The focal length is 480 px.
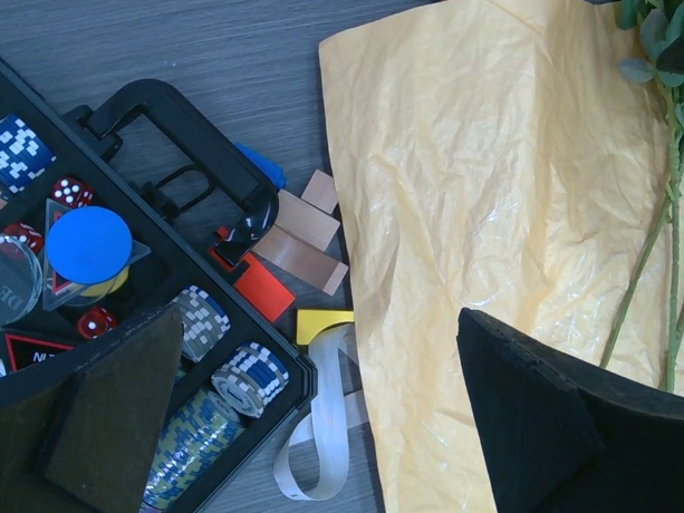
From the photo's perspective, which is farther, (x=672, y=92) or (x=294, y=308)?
(x=672, y=92)

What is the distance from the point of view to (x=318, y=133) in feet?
1.245

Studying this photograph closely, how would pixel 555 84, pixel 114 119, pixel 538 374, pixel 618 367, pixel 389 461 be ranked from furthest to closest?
pixel 618 367 > pixel 555 84 > pixel 389 461 > pixel 114 119 > pixel 538 374

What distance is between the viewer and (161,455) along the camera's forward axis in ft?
0.929

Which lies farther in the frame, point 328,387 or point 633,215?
point 633,215

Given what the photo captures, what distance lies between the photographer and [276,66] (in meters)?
0.380

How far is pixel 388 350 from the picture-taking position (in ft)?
1.116

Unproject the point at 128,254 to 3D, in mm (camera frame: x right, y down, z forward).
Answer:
(-134, -1, 298)

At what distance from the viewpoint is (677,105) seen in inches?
15.48

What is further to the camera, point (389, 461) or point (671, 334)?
point (671, 334)

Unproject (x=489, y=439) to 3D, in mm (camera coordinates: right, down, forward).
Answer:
(37, 47, 123)

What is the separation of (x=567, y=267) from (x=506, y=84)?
0.495 feet

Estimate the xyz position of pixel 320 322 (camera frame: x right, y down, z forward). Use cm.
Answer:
(-1.5, 4.7, 34.3)

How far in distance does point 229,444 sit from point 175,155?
21.2 centimetres

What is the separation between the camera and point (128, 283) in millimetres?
315

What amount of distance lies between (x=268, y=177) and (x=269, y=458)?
0.205 m

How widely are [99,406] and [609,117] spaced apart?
43.8 cm

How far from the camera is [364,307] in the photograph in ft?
1.116

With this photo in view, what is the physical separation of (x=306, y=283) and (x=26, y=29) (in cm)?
28.9

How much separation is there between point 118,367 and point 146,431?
0.025 m

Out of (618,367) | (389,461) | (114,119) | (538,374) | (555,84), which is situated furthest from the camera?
(618,367)

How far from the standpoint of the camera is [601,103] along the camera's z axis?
0.406 metres

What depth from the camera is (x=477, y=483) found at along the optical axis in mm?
364
